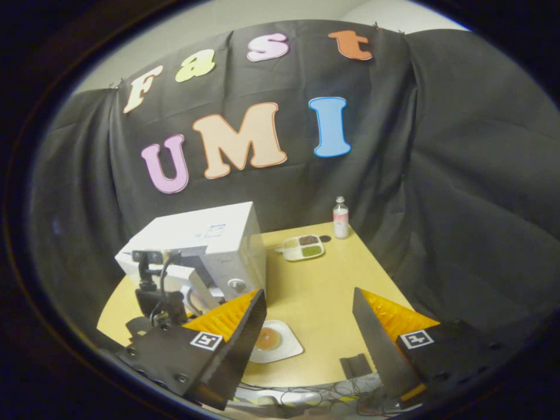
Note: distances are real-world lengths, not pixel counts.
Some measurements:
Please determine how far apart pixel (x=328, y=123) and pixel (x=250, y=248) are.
60.3 cm.
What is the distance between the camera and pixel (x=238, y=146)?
70.8 cm.
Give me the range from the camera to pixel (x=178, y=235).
46.7 cm.
